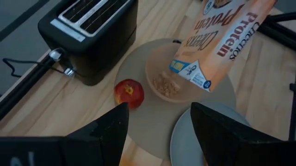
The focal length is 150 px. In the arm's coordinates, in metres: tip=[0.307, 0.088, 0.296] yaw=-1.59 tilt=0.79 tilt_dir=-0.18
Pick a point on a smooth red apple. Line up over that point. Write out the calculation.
Smooth red apple: at (128, 92)
Spot straight below the gripper: (134, 140)
Error right in the picture ≈ -0.022 m
Error up in the picture ≈ 0.097 m
Picture right, in the arm's axes = (cos(yaw), sin(yaw)) = (cos(-1.59), sin(-1.59)) = (-0.019, -1.000)
Picture up, in the arm's axes = (-sin(yaw), cos(yaw)) = (1.000, -0.019)
Move = error right × picture right + error up × picture up = -0.022 × (-0.019, -1.000) + 0.097 × (1.000, -0.019) = (0.097, 0.020) m
Target = tip + move = (0.307, 0.088) + (0.097, 0.020) = (0.404, 0.108) m
Length of the move = √(0.097² + 0.020²) = 0.099 m
Lined up before the move (within 0.02 m)? 0.099 ≥ 0.02, so no
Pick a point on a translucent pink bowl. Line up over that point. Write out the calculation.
Translucent pink bowl: at (178, 81)
Spot straight below the gripper: (134, 140)
Error right in the picture ≈ 0.117 m
Error up in the picture ≈ 0.160 m
Picture right, in the arm's axes = (cos(yaw), sin(yaw)) = (cos(-1.59), sin(-1.59)) = (-0.019, -1.000)
Picture up, in the arm's axes = (-sin(yaw), cos(yaw)) = (1.000, -0.019)
Move = error right × picture right + error up × picture up = 0.117 × (-0.019, -1.000) + 0.160 × (1.000, -0.019) = (0.158, -0.120) m
Target = tip + move = (0.307, 0.088) + (0.158, -0.120) = (0.465, -0.032) m
Length of the move = √(0.158² + (-0.120)²) = 0.198 m
Lined up before the move (within 0.02 m)? 0.198 ≥ 0.02, so no
